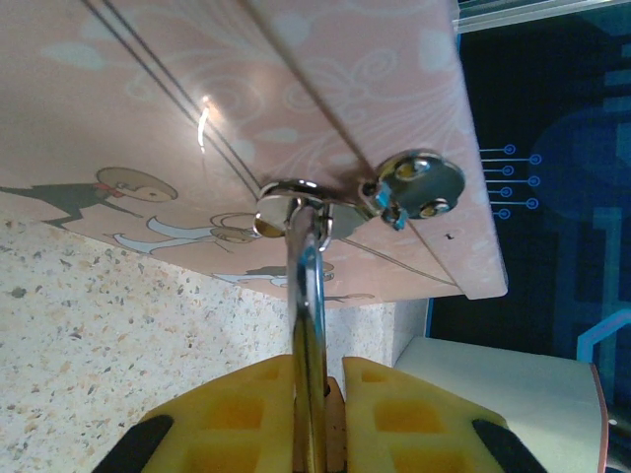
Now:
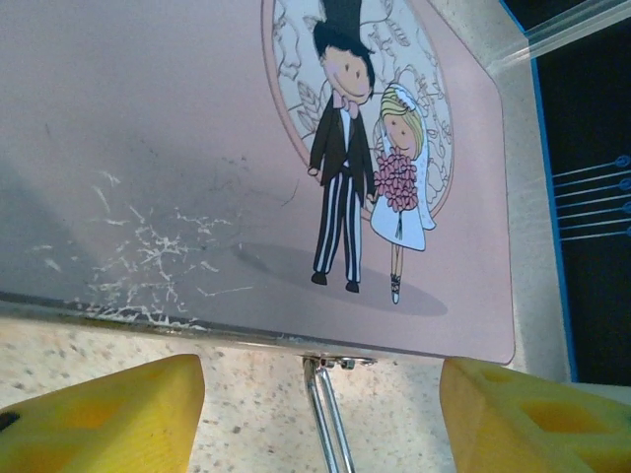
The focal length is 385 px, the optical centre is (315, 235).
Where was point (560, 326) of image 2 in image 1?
hidden
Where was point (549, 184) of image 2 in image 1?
hidden
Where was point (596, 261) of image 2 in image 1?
hidden
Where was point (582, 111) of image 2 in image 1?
[487, 96]
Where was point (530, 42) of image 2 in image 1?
[460, 16]
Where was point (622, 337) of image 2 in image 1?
[473, 306]
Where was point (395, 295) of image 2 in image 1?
moved
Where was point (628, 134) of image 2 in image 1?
[519, 126]
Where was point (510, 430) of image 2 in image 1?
on the gripper
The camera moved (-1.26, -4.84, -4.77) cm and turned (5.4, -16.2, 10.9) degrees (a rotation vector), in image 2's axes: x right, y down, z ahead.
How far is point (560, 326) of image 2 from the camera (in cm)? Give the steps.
Same point in image 1: hidden, so can't triangulate
Depth ≈ 53.9 cm
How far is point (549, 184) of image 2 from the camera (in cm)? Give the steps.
Same point in image 1: hidden, so can't triangulate
Depth ≈ 63.3 cm
